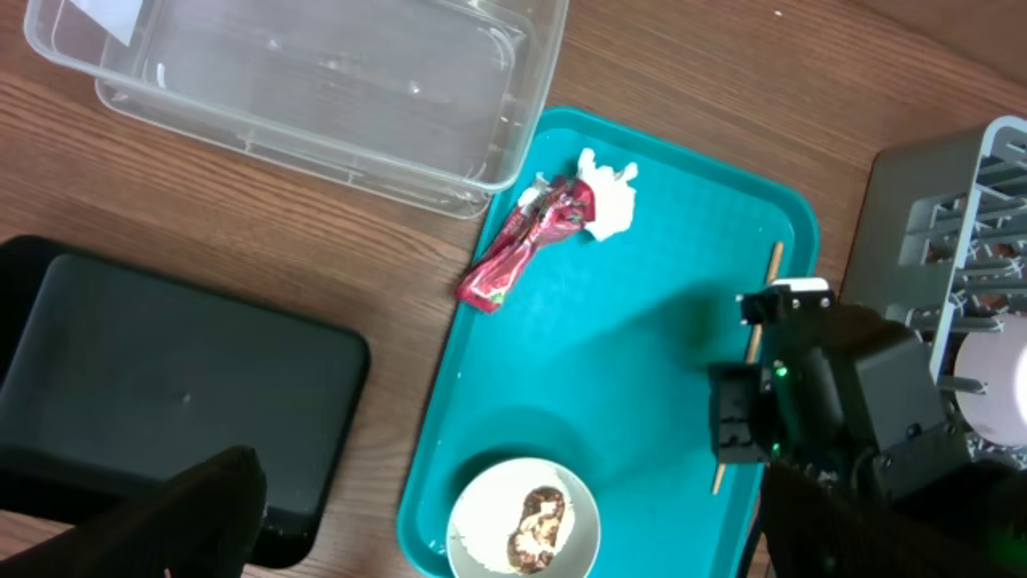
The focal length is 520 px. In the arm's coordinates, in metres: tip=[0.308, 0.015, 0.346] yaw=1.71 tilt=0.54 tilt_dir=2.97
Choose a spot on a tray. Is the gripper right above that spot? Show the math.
Tray: pixel (572, 384)
Going straight down, the gripper lands at: (438, 352)
Error right in the image ~ 0.116 m
Error up in the image ~ -0.028 m
Image right, in the arm's axes = (cos(yaw), sin(yaw)) = (cos(1.71), sin(1.71)) = (-0.139, 0.990)
Image up, in the arm's axes = (-sin(yaw), cos(yaw)) = (-0.990, -0.139)
Move = error right * image right + error up * image up = 0.116 * (-0.139, 0.990) + (-0.028) * (-0.990, -0.139) = (0.012, 0.119) m
New position = tip + move = (0.308, 0.015) + (0.012, 0.119) = (0.320, 0.134) m
Distance to move = sqrt(0.012**2 + 0.119**2) = 0.120 m
Lined up (within 0.02 m)? 0.120 >= 0.02, so no
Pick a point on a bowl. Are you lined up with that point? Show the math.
Bowl: pixel (487, 514)
Going straight down, the gripper lands at: (438, 352)
Error right in the image ~ 0.040 m
Error up in the image ~ -0.132 m
Image right, in the arm's axes = (cos(yaw), sin(yaw)) = (cos(1.71), sin(1.71)) = (-0.139, 0.990)
Image up, in the arm's axes = (-sin(yaw), cos(yaw)) = (-0.990, -0.139)
Move = error right * image right + error up * image up = 0.040 * (-0.139, 0.990) + (-0.132) * (-0.990, -0.139) = (0.125, 0.058) m
New position = tip + move = (0.308, 0.015) + (0.125, 0.058) = (0.433, 0.073) m
Distance to move = sqrt(0.125**2 + 0.058**2) = 0.138 m
Lined up (within 0.02 m)? 0.138 >= 0.02, so no
